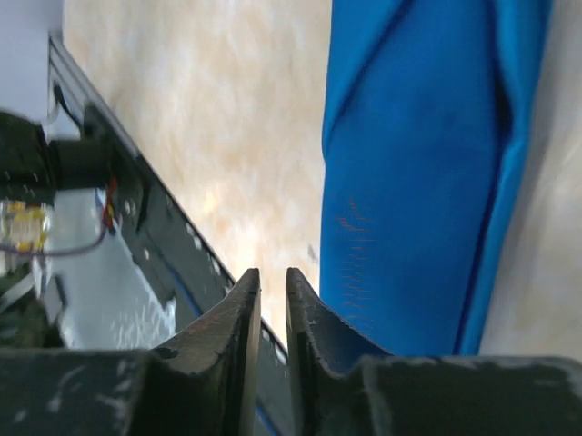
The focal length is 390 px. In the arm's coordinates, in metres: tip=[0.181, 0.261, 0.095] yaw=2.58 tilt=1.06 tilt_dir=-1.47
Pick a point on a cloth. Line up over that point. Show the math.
Cloth: pixel (435, 59)
Going straight down, the gripper lands at: (365, 254)
Error right in the picture ~ 0.033 m
Error up in the picture ~ 0.082 m
Picture right, in the arm's axes = (cos(yaw), sin(yaw)) = (cos(2.58), sin(2.58)) = (-0.846, 0.533)
Picture up, in the arm's axes = (-sin(yaw), cos(yaw)) = (-0.533, -0.846)
Move = error right * picture right + error up * picture up = 0.033 * (-0.846, 0.533) + 0.082 * (-0.533, -0.846) = (-0.072, -0.052) m
New position = tip + move = (0.181, 0.261) + (-0.072, -0.052) = (0.109, 0.209) m
Distance to move = sqrt((-0.072)**2 + (-0.052)**2) = 0.089 m
Lined up before the move (within 0.02 m)? 0.089 >= 0.02, so no
